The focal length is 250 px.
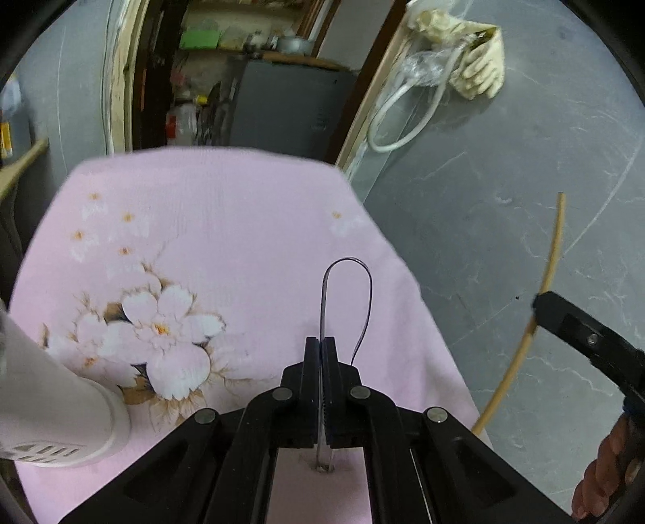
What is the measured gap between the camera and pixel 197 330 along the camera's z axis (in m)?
0.181

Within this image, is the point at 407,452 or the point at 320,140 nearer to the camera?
the point at 407,452

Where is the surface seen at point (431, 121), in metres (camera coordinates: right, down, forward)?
(0.334, -0.471, 0.567)

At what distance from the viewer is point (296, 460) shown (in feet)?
0.476

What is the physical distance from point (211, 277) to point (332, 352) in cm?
15.7

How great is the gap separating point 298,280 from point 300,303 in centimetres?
2.6

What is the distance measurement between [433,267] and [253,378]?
635mm

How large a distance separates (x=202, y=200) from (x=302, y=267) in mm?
147

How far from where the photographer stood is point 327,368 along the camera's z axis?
3.55 inches

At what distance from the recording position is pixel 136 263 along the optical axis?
0.190m

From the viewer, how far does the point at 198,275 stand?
0.688 feet

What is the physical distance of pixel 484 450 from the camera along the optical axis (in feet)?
0.141

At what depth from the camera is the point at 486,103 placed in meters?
0.396

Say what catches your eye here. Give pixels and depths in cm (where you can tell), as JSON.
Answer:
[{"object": "chopstick", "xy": [552, 258]}, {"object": "white perforated utensil holder", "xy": [53, 419]}, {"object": "grey floor", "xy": [503, 225], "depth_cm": 45.4}, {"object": "metal utensil", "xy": [322, 298], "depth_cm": 23.8}, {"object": "pink flowered cloth", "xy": [226, 225], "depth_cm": 25.6}]

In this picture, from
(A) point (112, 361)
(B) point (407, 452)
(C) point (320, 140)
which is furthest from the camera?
(C) point (320, 140)

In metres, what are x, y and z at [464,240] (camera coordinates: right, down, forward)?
(0.381, -0.105, 0.563)

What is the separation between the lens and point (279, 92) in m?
0.761

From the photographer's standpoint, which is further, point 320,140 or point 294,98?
point 320,140
